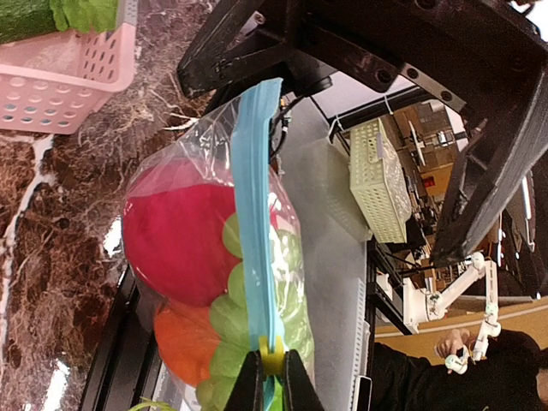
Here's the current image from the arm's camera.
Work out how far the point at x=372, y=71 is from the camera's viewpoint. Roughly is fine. 5 inches
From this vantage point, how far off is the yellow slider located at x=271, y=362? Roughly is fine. 3 inches
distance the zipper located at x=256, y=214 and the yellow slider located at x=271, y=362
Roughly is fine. 2 inches
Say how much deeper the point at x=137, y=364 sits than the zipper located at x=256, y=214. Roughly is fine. 5 inches
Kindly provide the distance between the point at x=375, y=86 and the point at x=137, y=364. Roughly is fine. 10 inches
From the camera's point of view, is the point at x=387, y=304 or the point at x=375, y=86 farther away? The point at x=387, y=304
